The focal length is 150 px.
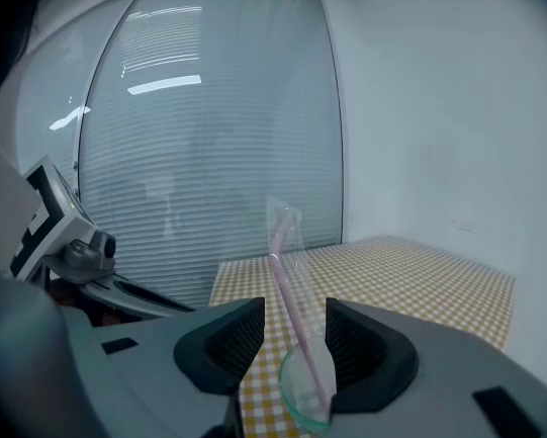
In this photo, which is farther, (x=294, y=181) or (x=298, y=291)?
(x=294, y=181)

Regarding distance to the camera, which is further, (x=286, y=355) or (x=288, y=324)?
(x=288, y=324)

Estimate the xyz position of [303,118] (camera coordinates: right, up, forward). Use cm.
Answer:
(10.7, 38.0, 51.3)

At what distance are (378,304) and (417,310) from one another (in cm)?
7.9

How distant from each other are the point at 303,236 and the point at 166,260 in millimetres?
520

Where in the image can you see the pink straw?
(284, 275)

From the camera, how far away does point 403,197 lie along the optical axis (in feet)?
1.651

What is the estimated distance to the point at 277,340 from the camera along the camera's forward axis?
20.2 centimetres

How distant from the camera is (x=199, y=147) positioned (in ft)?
1.510

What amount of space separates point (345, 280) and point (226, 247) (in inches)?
15.57

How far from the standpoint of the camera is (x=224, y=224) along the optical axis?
1.695 ft

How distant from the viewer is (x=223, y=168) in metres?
0.489

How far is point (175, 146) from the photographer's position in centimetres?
44.2

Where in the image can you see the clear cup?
[297,388]

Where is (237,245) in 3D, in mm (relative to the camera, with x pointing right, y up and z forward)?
(-130, -93, 536)

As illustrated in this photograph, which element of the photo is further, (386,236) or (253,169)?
(386,236)

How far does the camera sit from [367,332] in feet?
0.178

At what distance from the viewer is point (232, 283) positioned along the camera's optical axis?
37.8 cm

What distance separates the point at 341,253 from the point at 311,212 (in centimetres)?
18.9
